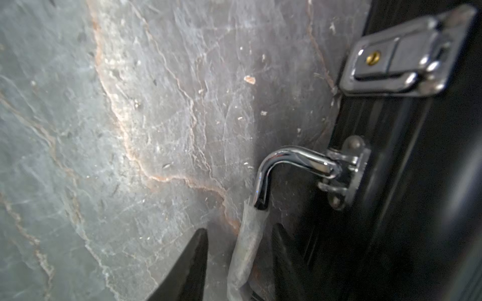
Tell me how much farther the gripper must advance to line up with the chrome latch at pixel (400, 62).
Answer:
1.4 cm
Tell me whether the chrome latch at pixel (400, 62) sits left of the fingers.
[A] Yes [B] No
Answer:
[B]
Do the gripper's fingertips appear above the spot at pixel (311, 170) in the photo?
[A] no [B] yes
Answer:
[A]
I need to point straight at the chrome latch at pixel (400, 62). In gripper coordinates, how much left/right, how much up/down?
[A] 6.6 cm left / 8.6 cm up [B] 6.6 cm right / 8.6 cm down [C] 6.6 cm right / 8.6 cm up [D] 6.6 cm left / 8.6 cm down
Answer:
[C]
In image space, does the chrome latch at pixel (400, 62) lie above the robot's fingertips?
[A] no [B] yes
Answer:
[B]
